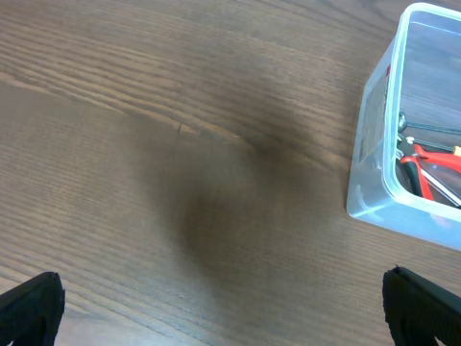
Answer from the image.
end effector lateral offset to the box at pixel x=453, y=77 ... 22 cm to the right.
approach-axis distance from the jaw tips to the box ... 25 cm.
Vertical fingertip aim correction toward the box (wrist cam) ... Up.
